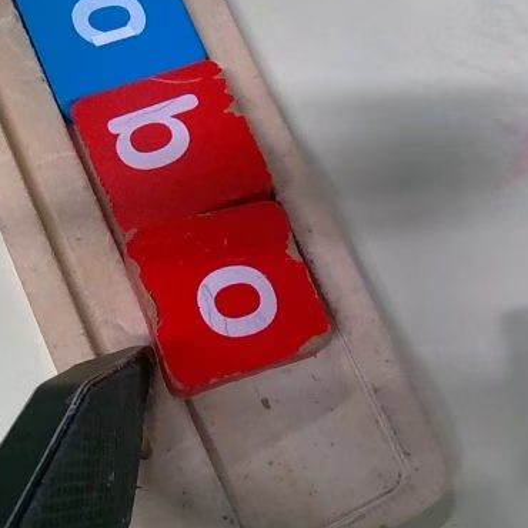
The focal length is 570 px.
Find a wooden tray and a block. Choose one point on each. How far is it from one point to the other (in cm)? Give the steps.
Wooden tray: pixel (287, 470), depth ≈ 11.5 cm
Block: pixel (230, 301), depth ≈ 10.5 cm
Gap in the image plane ≈ 3.6 cm
Depth gap = 11.5 - 10.5 = 1.0 cm
Straight-line distance = √(gap in the image plane² + depth gap²) = √(3.6² + 1.0²) = 3.7 cm
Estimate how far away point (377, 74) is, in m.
0.146
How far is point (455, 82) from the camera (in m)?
0.150
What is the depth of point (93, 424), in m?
0.074
